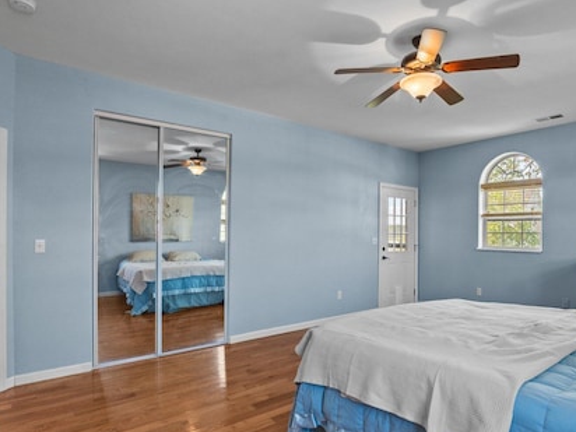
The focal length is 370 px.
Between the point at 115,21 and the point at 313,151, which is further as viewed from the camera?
the point at 313,151

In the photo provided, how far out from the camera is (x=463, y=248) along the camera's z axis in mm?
5589

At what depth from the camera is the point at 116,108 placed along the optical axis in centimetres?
369

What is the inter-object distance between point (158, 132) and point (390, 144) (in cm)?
358

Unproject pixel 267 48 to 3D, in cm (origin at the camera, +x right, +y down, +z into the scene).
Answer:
(-14, -128, 290)

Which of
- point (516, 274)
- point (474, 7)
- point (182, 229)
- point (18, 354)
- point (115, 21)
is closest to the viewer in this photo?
point (474, 7)

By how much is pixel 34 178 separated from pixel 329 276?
136 inches

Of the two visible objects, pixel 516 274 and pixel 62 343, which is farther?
pixel 516 274

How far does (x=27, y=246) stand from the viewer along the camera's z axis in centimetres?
331

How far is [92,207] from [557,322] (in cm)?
383

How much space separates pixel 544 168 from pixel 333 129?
9.53 feet

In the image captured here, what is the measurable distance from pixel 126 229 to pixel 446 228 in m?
4.67

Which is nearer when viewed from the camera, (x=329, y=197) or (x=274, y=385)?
(x=274, y=385)

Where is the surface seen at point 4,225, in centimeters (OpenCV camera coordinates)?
(-221, 9, 317)

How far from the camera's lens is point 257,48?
9.55 ft

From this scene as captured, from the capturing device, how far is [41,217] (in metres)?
3.37

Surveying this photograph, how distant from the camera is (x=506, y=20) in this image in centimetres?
233

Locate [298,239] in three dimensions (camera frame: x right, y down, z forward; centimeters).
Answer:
(16, 32, 487)

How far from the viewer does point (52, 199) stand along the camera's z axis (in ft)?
11.2

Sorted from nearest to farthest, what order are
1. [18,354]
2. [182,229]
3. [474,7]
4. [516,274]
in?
[474,7] < [18,354] < [182,229] < [516,274]

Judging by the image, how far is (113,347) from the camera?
3.72 m

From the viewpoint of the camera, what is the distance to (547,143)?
15.3 ft

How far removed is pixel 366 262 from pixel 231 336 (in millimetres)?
2427
